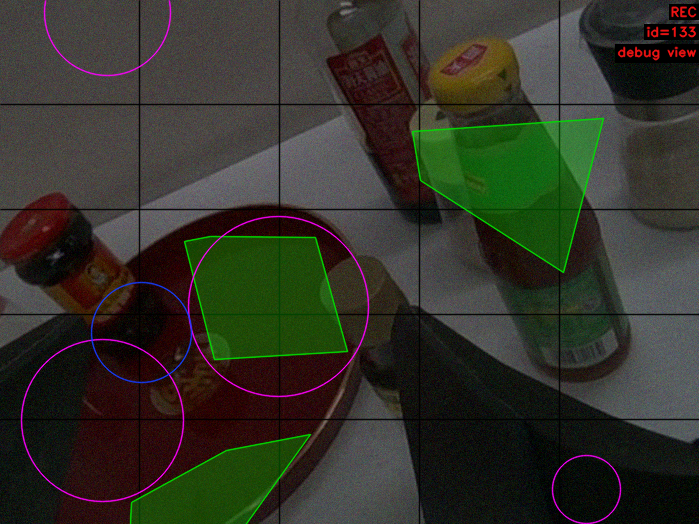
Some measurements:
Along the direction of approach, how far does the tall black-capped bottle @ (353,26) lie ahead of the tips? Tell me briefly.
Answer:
That'd be 10.3 inches.
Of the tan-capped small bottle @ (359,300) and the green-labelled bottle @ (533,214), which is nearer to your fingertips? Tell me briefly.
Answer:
The nearer one: the tan-capped small bottle.
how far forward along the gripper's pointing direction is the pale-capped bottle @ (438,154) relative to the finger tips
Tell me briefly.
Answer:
7.7 inches more.
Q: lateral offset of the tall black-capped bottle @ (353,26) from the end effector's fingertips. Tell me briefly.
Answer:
2.4 inches right, roughly.
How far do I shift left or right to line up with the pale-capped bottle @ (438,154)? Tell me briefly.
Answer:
About 4.1 inches right, I think.
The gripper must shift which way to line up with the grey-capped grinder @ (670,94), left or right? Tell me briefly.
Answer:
The grey-capped grinder @ (670,94)? right.
